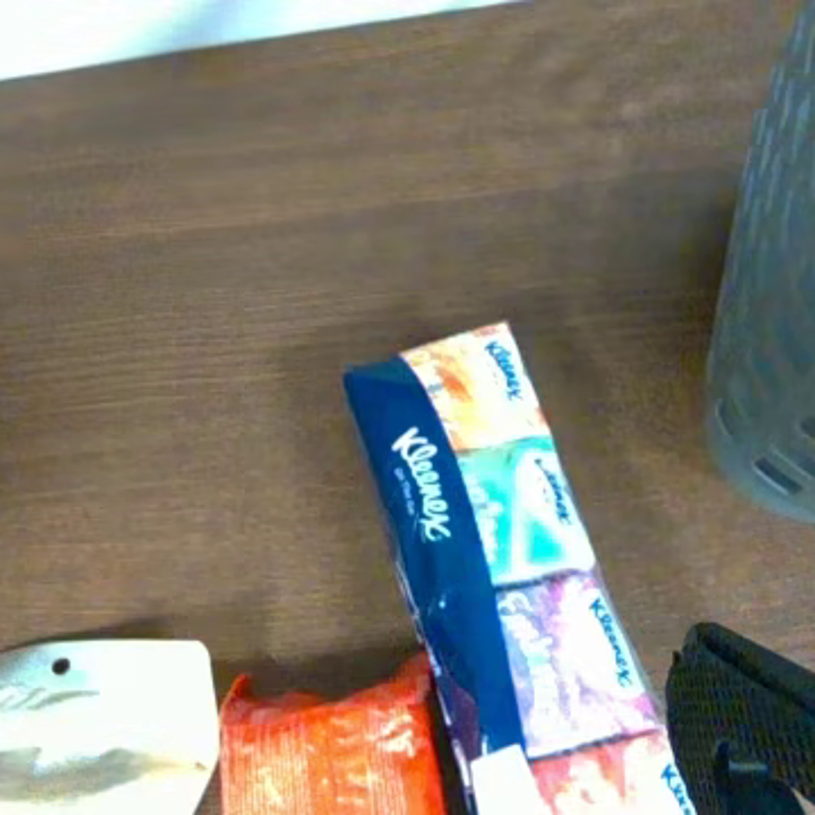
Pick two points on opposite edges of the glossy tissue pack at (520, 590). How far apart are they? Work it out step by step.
Real size: about 6.8 cm
Edges: (417, 627), (596, 564)
Size in the image = sqrt((596 - 417)^2 + (627 - 564)^2) = 190 px
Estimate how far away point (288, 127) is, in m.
0.441
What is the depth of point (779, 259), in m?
0.214
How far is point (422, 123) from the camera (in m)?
0.428
